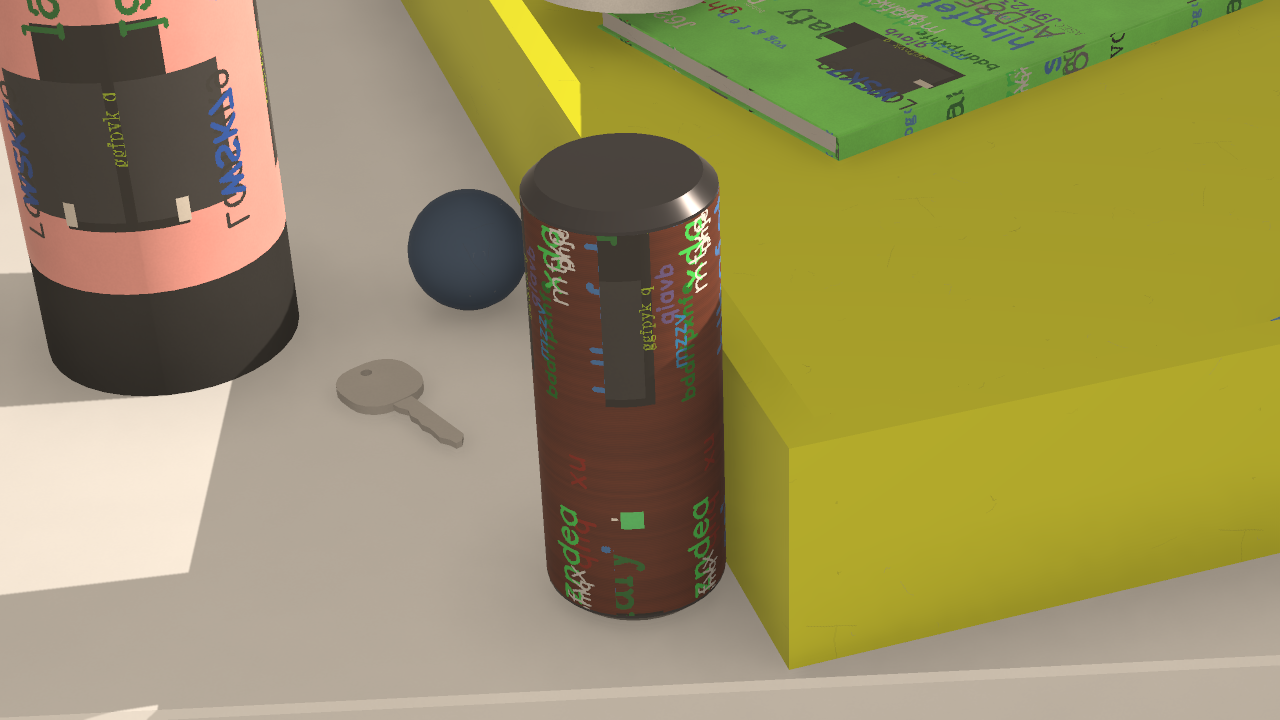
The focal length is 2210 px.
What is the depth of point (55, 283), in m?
0.736
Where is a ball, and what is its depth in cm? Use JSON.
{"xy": [467, 249], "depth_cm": 76.1}
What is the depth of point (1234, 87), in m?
0.912
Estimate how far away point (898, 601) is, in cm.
61.6
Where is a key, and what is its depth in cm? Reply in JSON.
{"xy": [393, 394], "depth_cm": 73.8}
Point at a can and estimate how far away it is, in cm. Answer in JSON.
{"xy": [627, 371], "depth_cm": 58.7}
